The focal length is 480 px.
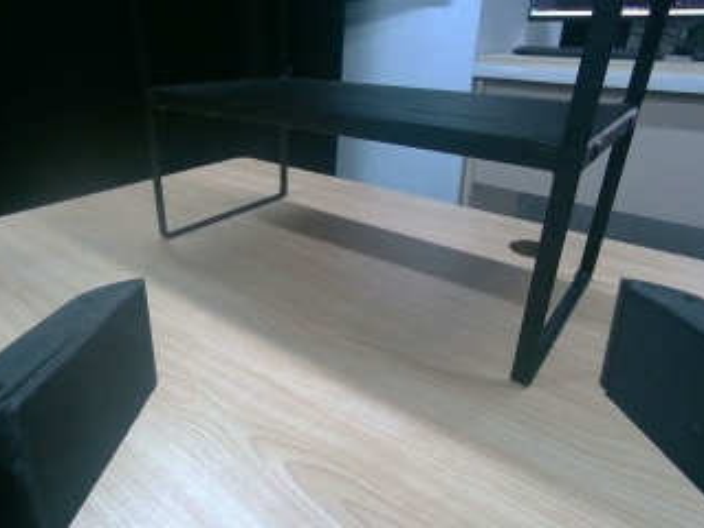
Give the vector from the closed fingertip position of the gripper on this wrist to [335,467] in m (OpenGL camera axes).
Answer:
(-0.017, -0.134, -0.216)

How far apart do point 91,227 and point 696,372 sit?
771 mm

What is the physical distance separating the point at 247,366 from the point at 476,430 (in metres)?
0.200

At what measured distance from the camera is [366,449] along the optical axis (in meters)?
0.345

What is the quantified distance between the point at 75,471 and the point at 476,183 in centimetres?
193.0

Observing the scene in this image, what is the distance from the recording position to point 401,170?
200.8 centimetres

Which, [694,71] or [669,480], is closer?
[669,480]

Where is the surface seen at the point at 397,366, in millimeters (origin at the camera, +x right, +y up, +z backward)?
(40, -92, -434)

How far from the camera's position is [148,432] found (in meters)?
0.349

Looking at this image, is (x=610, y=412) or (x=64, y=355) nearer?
(x=64, y=355)

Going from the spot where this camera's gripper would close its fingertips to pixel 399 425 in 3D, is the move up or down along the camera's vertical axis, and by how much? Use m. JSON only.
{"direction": "down", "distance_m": 0.118}

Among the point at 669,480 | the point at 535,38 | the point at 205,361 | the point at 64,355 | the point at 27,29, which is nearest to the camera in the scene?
the point at 64,355

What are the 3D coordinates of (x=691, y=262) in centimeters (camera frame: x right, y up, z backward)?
(44.8, 0.2, -64.2)

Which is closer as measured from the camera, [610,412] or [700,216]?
[610,412]

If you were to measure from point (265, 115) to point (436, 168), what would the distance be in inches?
59.99

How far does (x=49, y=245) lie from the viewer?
642mm

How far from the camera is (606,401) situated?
1.297ft

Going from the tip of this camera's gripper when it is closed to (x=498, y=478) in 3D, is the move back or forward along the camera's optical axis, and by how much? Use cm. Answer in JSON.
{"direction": "forward", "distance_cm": 21.3}

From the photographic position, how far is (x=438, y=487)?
31.7cm

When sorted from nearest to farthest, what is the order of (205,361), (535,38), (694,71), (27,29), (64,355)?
(64,355)
(205,361)
(27,29)
(694,71)
(535,38)

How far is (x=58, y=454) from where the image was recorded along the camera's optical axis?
0.063 metres

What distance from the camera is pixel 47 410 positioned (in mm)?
60

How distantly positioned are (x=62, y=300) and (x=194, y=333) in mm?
168

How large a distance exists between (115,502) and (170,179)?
748 mm

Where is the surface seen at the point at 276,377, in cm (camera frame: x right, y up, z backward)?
(-6.6, -9.9, -41.5)

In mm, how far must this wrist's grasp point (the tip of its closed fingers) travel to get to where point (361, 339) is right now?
364

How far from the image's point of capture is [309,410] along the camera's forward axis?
0.380 meters
